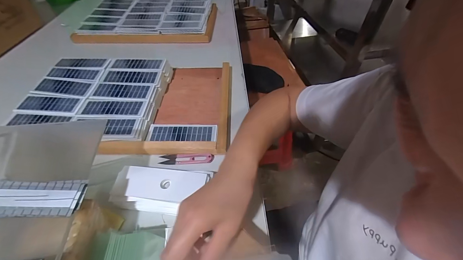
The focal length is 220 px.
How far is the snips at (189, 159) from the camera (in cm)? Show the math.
Endpoints: (158, 162), (212, 160)
Physical size ≈ 10.7 cm
Size in the image = sqrt((212 - 158)^2 + (162 - 160)^2) = 54 px
Distance = focal length * physical size / size in the image = 220 * 10.7 / 54 = 43.6 cm
